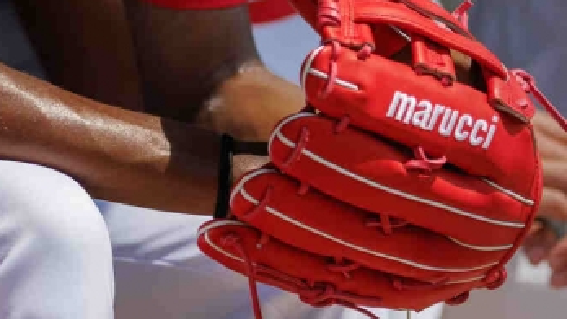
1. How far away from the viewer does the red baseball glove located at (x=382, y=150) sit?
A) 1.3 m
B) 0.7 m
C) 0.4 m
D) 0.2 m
A)
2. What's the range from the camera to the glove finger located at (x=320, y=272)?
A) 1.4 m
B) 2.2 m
A)
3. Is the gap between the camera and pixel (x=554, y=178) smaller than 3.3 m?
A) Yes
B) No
A)
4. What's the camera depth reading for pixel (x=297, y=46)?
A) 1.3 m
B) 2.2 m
B)
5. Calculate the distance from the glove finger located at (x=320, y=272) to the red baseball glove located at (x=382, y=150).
0.1 m.
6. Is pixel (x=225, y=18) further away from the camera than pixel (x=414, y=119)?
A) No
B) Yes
B)
